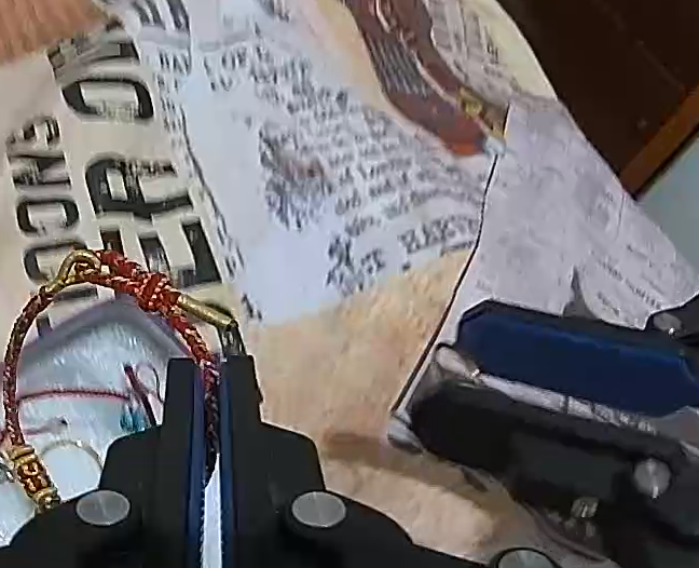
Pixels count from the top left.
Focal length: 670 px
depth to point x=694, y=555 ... 9.1 cm
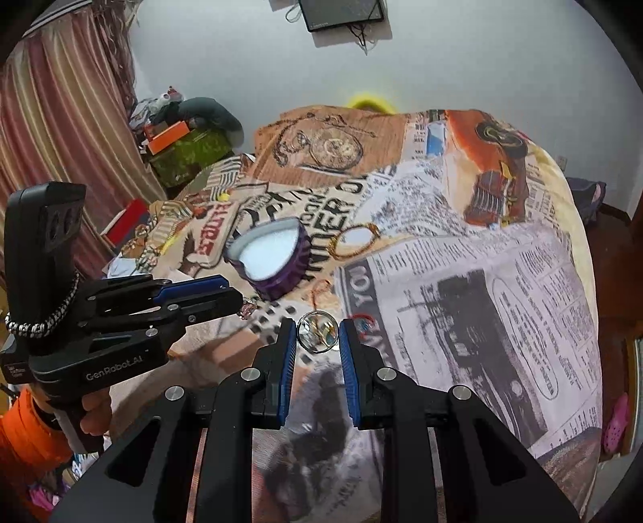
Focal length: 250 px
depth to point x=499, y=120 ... 44.3 cm
